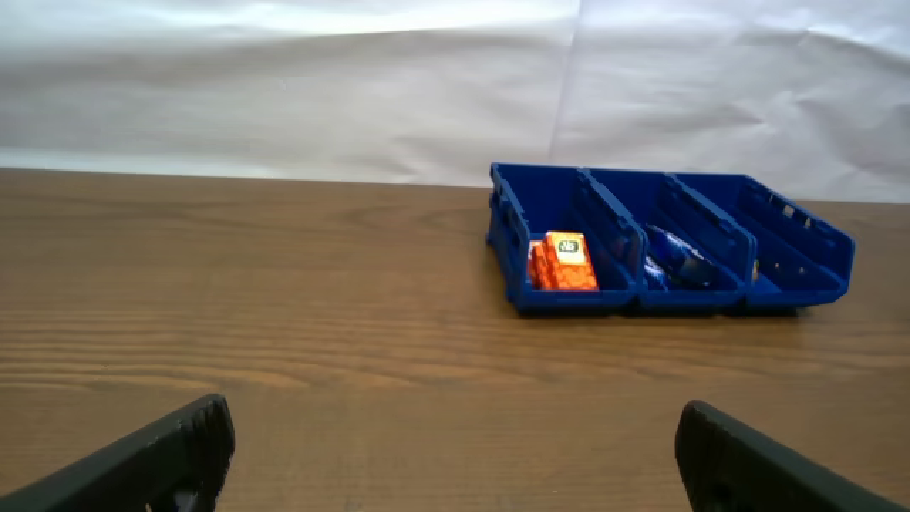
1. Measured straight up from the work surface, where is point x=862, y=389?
Its height is 0.0 in.
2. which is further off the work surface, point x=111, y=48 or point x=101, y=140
It's point x=111, y=48.
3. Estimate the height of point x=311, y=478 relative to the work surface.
It's 0.0 in up.
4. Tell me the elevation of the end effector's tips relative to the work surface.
The drop is 6.6 in.
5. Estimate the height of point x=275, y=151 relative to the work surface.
Its height is 1.4 in.
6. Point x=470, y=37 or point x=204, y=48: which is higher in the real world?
It's point x=470, y=37.
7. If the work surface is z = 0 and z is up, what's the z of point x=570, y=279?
It's 1.3 in up.
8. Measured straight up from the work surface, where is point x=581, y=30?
It's 7.9 in up.
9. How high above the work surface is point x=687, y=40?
Its height is 7.8 in.
